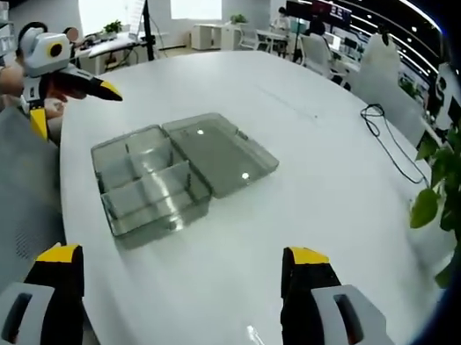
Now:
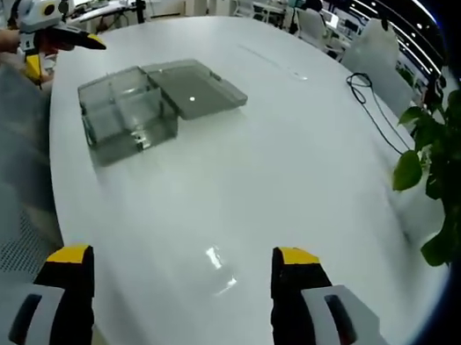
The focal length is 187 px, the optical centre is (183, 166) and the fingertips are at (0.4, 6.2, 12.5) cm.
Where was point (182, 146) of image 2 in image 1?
[213, 224]
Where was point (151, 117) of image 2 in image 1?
[177, 187]
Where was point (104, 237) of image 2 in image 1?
[136, 328]
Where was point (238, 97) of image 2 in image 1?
[270, 164]
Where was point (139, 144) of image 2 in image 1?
[167, 227]
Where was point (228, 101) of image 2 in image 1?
[259, 167]
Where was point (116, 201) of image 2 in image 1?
[147, 290]
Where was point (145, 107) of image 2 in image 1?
[169, 175]
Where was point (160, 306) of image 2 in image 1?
out of view
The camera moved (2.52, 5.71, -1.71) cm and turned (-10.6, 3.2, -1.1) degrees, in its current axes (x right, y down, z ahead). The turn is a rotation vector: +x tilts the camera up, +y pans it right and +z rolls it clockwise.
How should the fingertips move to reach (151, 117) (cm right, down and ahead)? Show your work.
In image 1: (177, 187)
Lens distortion: too large to triangulate
Estimated depth ≈ 26.8 cm
Right of the camera ≈ -4.7 cm
Down from the camera ≈ -7.4 cm
From the fingertips = (right, down, depth) − fingertips = (-4.7, -7.4, 26.8) − (0.4, 6.2, 12.5) = (-5.1, -13.6, 14.3) cm
Would the fingertips close on that exact spot? no
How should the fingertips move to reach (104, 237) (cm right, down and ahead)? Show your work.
In image 1: (136, 328)
Lens distortion: too large to triangulate
Estimated depth ≈ 17.6 cm
Right of the camera ≈ -8.4 cm
Down from the camera ≈ 7.5 cm
From the fingertips = (right, down, depth) − fingertips = (-8.4, 7.5, 17.6) − (0.4, 6.2, 12.5) = (-8.8, 1.3, 5.1) cm
Would the fingertips close on that exact spot? no
